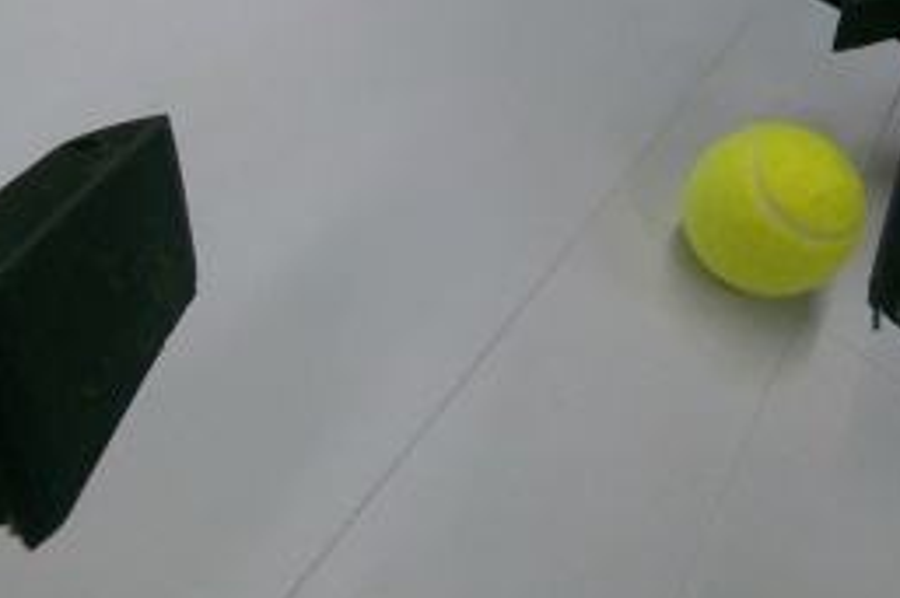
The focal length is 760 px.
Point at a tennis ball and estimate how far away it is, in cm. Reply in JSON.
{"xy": [772, 201], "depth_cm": 26.8}
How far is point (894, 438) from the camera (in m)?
0.286
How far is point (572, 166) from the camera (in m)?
0.336
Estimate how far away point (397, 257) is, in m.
0.283
